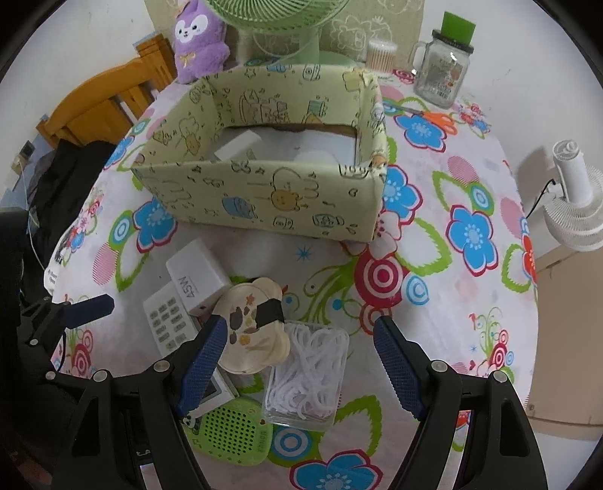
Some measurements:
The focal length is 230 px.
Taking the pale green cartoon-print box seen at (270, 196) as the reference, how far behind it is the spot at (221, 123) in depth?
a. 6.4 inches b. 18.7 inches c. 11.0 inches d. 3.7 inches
d.

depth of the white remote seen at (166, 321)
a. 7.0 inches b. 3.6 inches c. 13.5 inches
a.

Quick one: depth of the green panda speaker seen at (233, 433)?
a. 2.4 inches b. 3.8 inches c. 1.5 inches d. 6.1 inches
d.

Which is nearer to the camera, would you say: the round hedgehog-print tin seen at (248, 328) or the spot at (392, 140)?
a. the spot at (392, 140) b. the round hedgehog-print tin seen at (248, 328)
b.

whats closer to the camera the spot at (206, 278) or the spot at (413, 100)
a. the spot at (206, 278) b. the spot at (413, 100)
a.

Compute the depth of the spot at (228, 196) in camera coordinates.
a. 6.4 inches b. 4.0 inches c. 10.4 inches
a.

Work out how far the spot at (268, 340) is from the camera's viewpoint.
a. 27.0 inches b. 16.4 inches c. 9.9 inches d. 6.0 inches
d.

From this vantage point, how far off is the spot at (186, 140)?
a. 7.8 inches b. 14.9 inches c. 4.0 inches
a.

